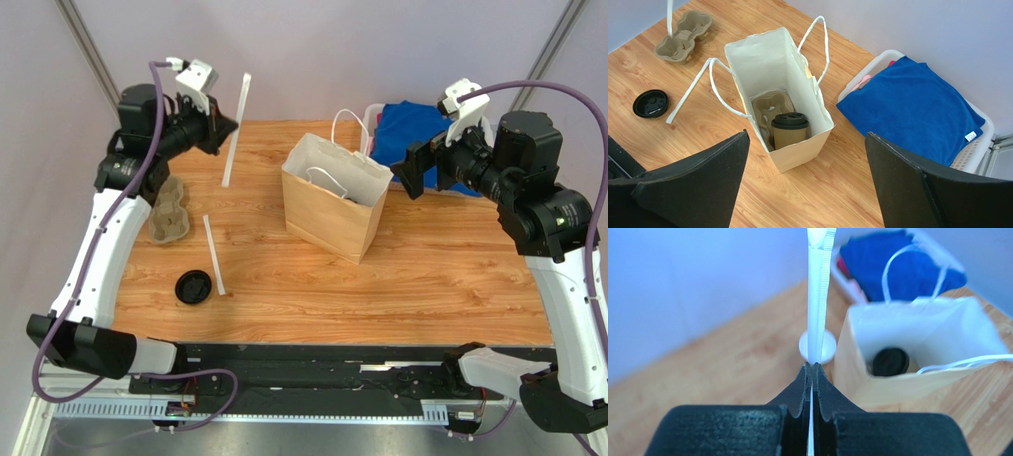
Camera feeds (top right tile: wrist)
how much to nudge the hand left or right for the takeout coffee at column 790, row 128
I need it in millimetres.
About 39 mm to the left, I think.
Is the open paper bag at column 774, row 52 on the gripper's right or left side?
The answer is left.
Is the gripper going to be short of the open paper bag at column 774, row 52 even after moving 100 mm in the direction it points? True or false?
True.
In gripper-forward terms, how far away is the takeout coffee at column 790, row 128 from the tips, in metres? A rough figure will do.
Something like 0.18 m.
